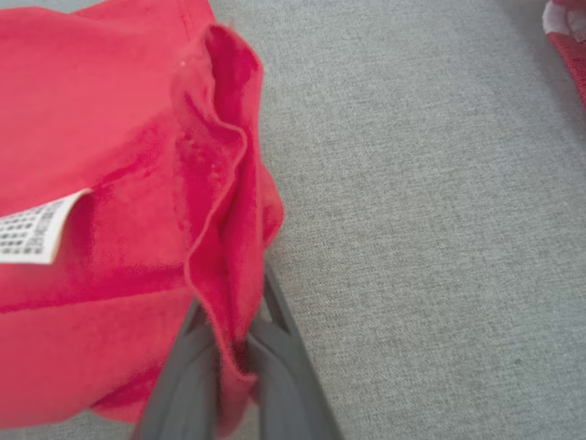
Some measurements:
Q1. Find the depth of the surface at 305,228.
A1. 16.8cm.

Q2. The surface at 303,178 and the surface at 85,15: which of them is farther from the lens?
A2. The surface at 85,15 is the more distant one.

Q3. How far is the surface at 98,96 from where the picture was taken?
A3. I'd estimate 21.0cm.

